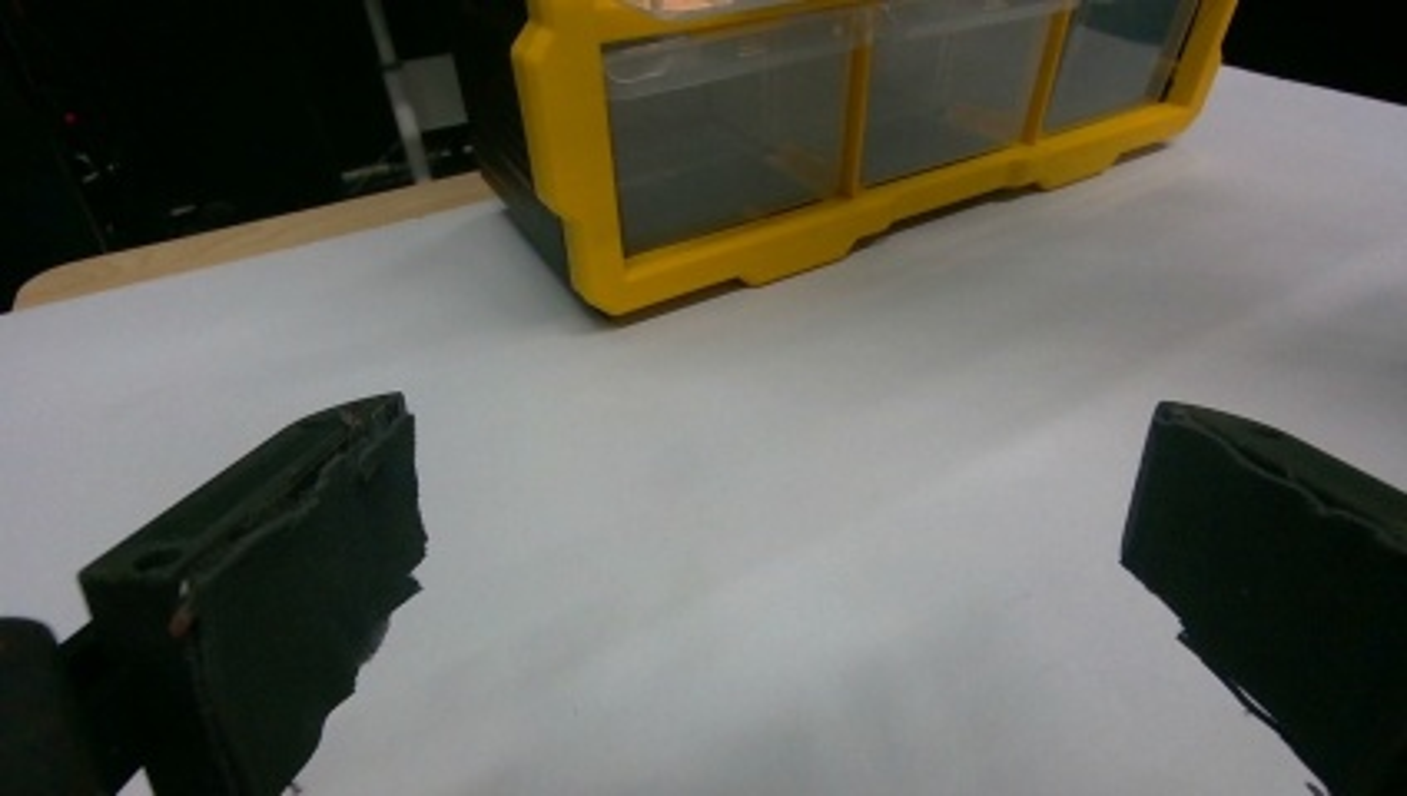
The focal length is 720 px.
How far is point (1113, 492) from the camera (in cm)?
22.5
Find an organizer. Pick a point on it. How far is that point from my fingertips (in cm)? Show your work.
Where the fingertips would meet: pixel (765, 446), depth ≈ 11.4 cm
Organizer: pixel (715, 137), depth ≈ 28.5 cm
Ahead = object depth − fingertip depth = 28.5 − 11.4 = 17.1 cm
Right of the fingertips ≈ -0.5 cm
Down from the fingertips ≈ -11.1 cm
Total distance = √(ahead² + right² + down²) = √(17.1² + (-0.5)² + (-11.1)²) = 20.4 cm
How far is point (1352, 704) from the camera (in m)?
0.063
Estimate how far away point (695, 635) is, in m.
0.191
